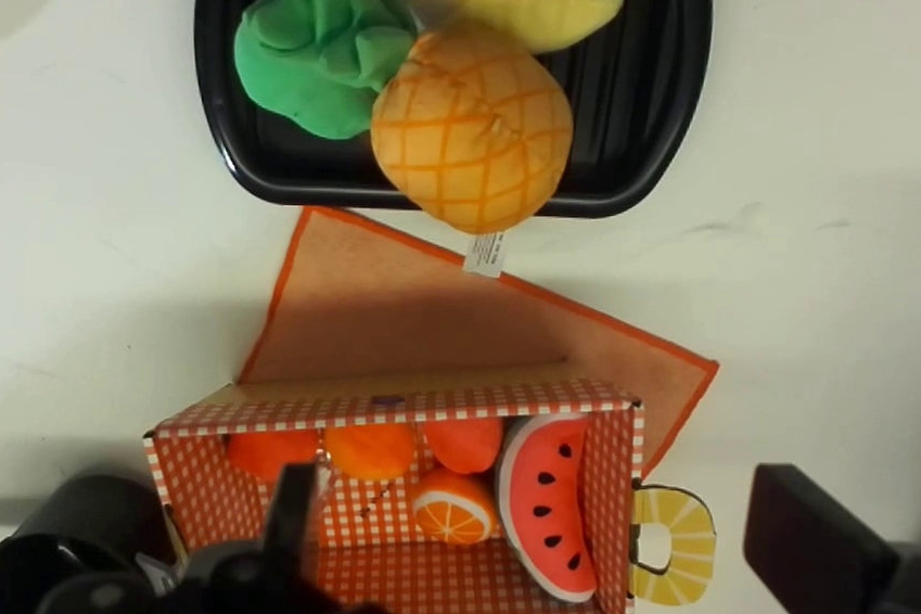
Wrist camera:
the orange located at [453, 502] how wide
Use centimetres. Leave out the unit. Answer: 5.6
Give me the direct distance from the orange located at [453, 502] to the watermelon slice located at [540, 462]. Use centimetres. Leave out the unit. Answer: 6.6
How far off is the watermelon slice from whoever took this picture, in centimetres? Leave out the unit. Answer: 46.8
